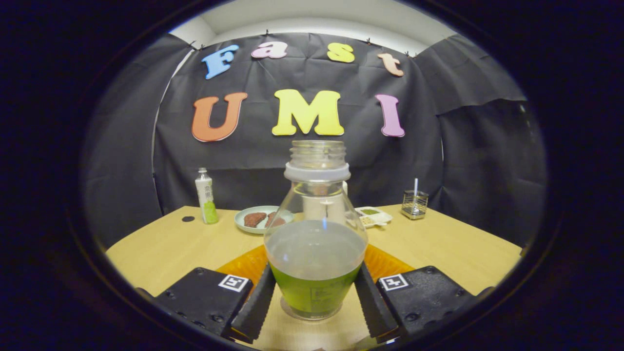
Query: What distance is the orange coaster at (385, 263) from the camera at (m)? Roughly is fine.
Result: Close to 0.09 metres.
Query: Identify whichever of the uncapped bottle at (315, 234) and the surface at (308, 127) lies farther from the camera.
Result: The surface at (308, 127) lies farther out.
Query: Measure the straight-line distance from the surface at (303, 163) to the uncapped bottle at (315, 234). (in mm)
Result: ~44 millimetres
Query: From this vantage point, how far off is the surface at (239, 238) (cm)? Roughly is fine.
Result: About 36 centimetres.
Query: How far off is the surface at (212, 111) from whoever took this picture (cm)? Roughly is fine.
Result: Close to 60 centimetres.
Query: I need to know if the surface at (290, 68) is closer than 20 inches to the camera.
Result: nope
